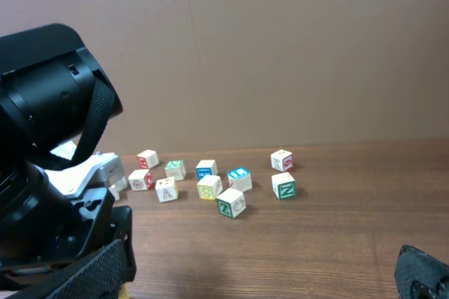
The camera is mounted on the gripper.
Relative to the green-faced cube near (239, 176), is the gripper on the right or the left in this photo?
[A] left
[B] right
B
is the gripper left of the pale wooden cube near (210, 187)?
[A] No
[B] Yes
A
